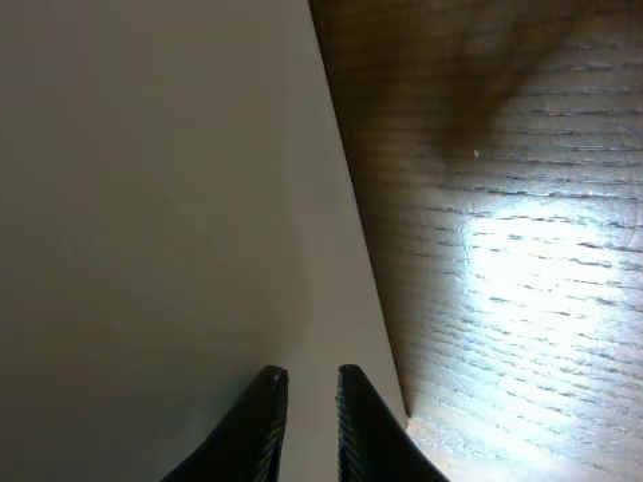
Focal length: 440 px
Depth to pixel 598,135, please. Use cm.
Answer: ~8.5 centimeters
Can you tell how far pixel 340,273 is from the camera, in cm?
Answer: ~12.5 centimeters
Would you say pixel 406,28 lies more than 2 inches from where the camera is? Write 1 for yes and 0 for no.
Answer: 1
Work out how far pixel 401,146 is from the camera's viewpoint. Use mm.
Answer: ~109 millimeters
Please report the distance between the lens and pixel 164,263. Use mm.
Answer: ~79 millimeters
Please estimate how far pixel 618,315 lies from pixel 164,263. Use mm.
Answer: ~102 millimeters
